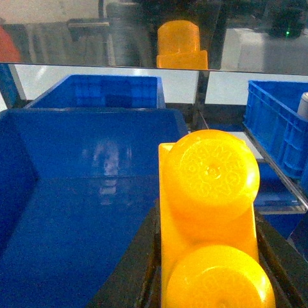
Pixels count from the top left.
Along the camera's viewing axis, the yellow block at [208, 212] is 0.067 meters out.
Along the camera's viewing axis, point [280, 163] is 0.710 meters out.
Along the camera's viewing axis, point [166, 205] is 0.077 meters out.
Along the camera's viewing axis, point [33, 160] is 0.599 meters out.
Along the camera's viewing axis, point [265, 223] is 0.077 meters out.
